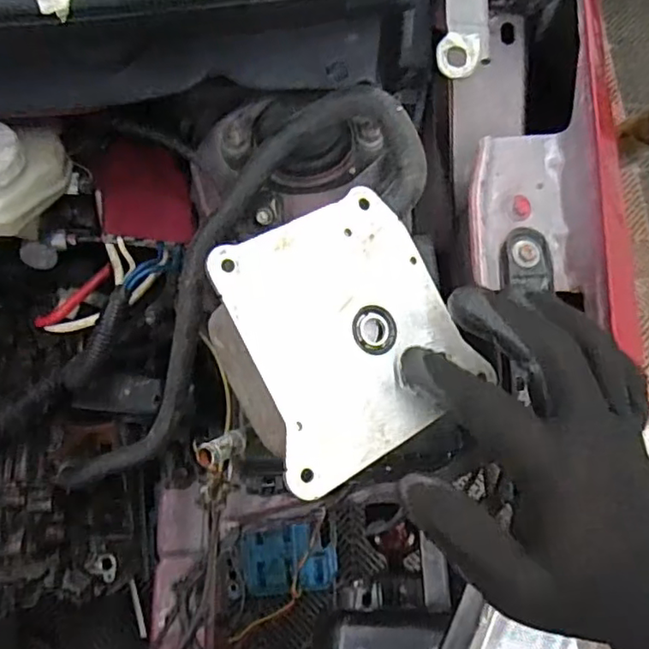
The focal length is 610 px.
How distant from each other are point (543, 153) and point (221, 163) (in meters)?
0.24

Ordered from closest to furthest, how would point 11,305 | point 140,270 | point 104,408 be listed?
point 140,270 → point 104,408 → point 11,305

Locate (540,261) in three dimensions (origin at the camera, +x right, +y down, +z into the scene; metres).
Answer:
(0.134, -0.039, 0.390)

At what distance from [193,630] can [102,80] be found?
47.3 centimetres

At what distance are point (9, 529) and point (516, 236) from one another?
1.902 ft

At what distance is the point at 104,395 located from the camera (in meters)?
0.56

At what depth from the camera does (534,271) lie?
390 millimetres

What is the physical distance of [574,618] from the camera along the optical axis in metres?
0.28

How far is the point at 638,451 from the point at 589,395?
0.111 feet

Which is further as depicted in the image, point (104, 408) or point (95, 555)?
point (95, 555)

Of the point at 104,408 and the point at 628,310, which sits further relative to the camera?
the point at 104,408

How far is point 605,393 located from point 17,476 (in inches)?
22.85

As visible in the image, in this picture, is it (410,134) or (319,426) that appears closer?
(319,426)

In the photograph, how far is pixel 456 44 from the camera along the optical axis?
0.36 m

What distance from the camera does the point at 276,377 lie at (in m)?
0.29

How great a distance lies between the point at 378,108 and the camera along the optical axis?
0.39 metres

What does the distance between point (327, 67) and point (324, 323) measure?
240mm

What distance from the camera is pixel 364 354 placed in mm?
309

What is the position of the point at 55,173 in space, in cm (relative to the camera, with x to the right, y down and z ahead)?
(-20.8, -11.6, 46.2)

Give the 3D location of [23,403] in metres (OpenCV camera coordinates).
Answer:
(-0.281, 0.074, 0.558)

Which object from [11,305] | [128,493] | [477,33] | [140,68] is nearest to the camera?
[477,33]

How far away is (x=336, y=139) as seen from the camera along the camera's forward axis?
18.85 inches

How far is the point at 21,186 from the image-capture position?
1.435 feet
